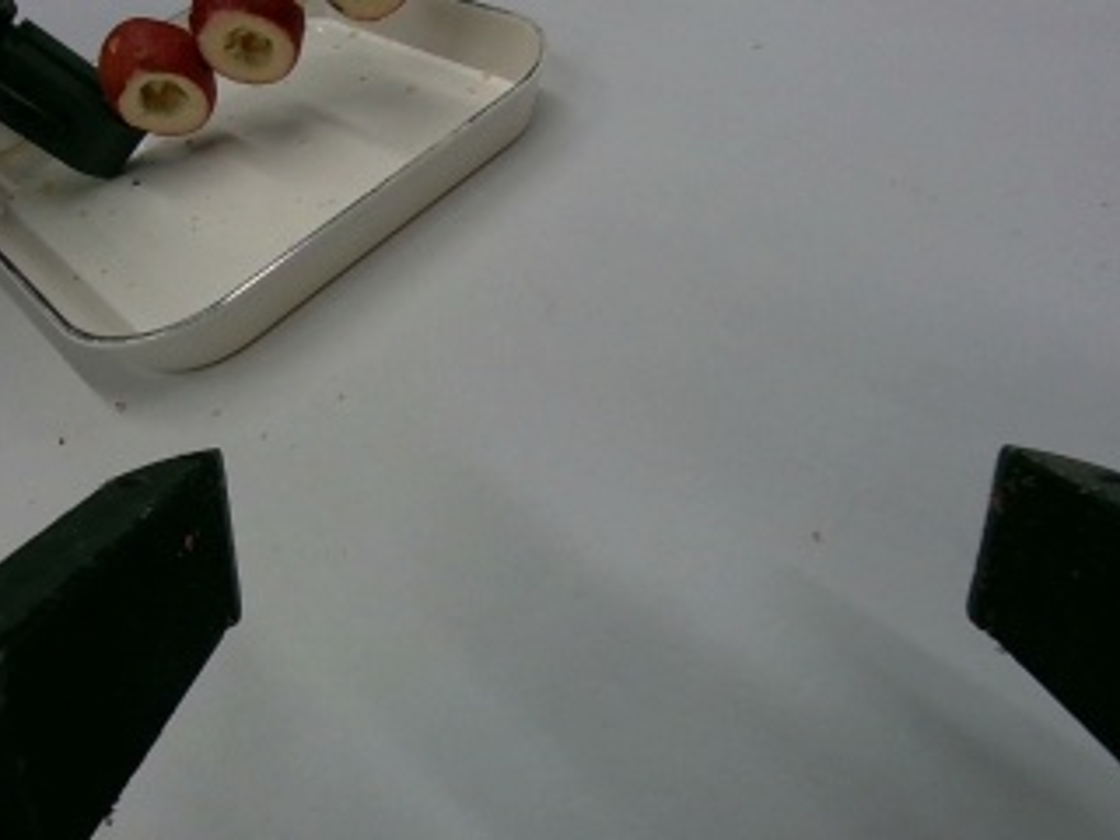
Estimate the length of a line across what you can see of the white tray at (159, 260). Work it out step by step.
Real size ≈ 14.3 cm
Edges: (6, 279), (535, 76)
Size in the image = √((535 − 6)² + (279 − 76)²) = 567 px
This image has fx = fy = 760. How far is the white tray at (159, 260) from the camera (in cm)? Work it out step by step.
Distance from the camera = focal length × real size ÷ size in the image = 760 × 14.3 ÷ 567 = 19.2 cm
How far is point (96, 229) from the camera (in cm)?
22.4
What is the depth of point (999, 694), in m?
0.110
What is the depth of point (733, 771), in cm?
11.0
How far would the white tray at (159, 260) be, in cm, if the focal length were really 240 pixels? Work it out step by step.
Distance from the camera = focal length × real size ÷ size in the image = 240 × 14.3 ÷ 567 = 6.1 cm
